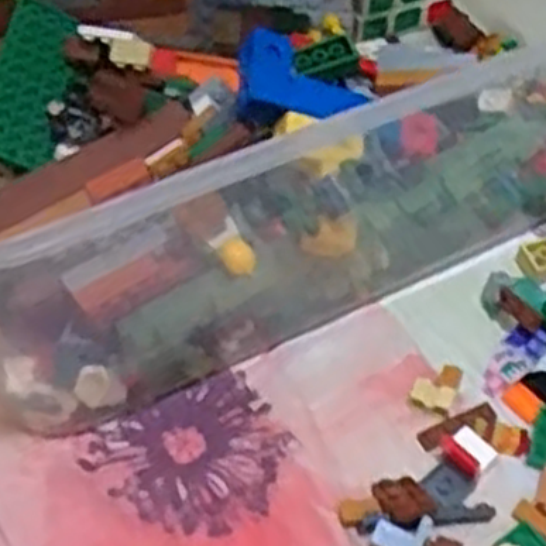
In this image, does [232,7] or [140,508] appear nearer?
[140,508]

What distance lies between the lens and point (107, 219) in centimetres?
32.6

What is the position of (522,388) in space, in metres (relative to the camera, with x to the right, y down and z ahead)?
(0.097, 0.045, 0.417)

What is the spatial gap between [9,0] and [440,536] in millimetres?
294

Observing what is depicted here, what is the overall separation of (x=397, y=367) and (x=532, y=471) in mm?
66

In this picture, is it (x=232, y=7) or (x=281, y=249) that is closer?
(x=281, y=249)

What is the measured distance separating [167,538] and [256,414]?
5.6 cm

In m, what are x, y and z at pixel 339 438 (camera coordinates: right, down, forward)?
(0.025, 0.061, 0.403)

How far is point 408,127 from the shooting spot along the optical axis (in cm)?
42.9

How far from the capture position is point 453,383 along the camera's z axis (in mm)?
414

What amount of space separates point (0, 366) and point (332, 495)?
0.13 meters

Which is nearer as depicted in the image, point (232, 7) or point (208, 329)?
point (208, 329)

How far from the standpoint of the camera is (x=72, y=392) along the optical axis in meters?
0.41

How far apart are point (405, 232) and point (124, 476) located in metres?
0.15

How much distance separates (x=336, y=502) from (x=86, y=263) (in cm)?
13.0

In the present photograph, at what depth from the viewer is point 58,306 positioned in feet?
1.39

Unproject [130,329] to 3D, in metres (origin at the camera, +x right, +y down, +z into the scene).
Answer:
(-0.052, 0.021, 0.408)

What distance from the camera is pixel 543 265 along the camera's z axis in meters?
0.45

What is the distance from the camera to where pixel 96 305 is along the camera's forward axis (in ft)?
1.35

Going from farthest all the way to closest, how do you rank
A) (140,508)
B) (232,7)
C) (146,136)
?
(232,7)
(146,136)
(140,508)

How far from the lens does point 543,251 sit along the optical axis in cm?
45.4

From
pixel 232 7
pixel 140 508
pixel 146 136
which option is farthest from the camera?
pixel 232 7

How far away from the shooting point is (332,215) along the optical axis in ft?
1.31
